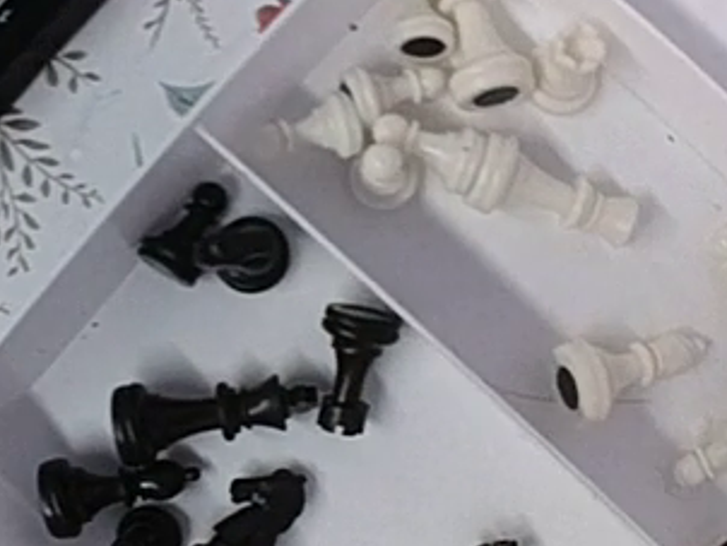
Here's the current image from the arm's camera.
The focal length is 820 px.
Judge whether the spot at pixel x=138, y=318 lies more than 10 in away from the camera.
No.
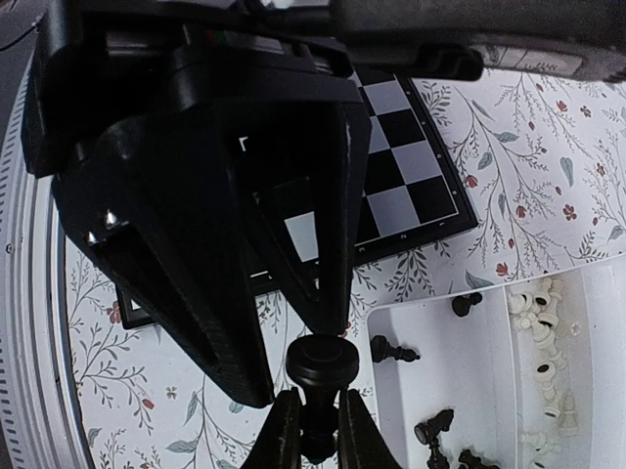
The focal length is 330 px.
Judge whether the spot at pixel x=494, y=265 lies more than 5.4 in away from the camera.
Yes.
